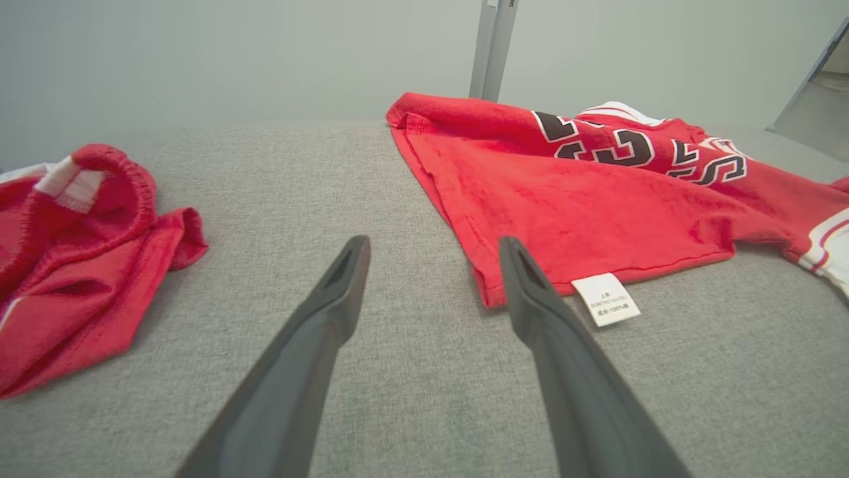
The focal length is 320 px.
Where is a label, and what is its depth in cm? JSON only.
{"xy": [605, 299], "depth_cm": 18.0}
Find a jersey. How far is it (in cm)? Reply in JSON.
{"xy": [584, 205], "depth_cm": 24.0}
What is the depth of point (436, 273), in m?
0.199
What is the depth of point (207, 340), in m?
0.158
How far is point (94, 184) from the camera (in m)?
0.180
